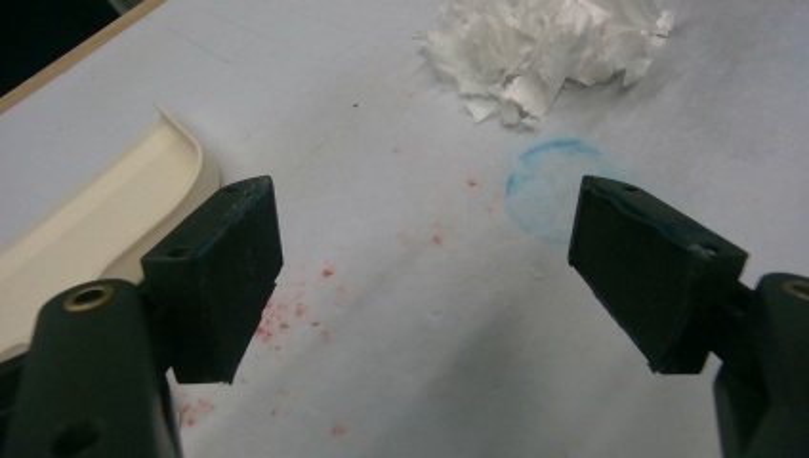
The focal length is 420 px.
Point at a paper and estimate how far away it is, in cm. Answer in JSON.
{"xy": [506, 46], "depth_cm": 19.3}
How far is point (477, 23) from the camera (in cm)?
20.8
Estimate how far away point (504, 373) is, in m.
0.129
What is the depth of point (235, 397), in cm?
14.7
